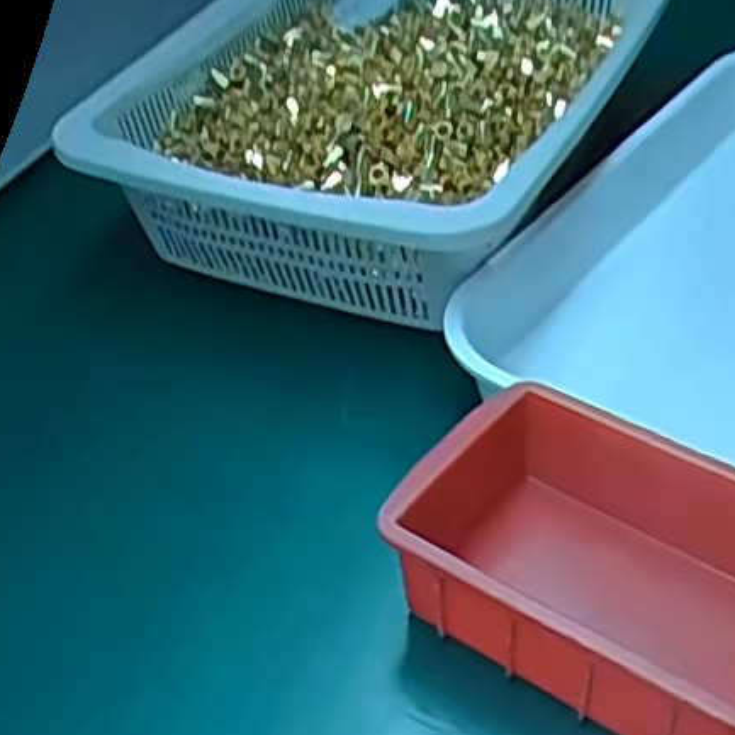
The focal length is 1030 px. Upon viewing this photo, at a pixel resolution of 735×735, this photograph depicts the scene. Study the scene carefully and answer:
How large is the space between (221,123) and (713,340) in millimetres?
337

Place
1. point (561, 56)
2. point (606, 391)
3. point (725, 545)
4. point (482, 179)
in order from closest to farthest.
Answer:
point (725, 545)
point (482, 179)
point (561, 56)
point (606, 391)

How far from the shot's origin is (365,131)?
0.51 metres

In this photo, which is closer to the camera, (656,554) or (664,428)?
(656,554)

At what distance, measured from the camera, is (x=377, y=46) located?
54.3 cm

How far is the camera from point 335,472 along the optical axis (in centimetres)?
45.8

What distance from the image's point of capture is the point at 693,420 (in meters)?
0.69

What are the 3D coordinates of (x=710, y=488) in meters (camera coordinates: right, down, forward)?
(0.124, 0.043, 0.363)

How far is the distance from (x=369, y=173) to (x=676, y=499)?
21.9 centimetres

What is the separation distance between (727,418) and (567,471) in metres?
0.32

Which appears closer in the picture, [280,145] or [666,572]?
[666,572]

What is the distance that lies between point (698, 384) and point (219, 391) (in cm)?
34.9

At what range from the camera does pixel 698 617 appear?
1.265 feet

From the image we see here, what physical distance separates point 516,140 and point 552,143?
0.059ft

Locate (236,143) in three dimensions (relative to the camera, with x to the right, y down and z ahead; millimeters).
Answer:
(-66, -112, 536)

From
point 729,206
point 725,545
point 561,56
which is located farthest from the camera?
point 729,206

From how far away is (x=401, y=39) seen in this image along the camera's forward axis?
551 mm

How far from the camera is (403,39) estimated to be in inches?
21.73

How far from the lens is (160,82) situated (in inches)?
22.44

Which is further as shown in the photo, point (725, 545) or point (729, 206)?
point (729, 206)

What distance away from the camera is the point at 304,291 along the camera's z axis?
1.712 feet

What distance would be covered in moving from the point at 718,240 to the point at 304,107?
0.29 metres

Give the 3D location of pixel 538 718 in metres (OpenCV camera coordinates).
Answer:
(0.061, 0.125, 0.354)
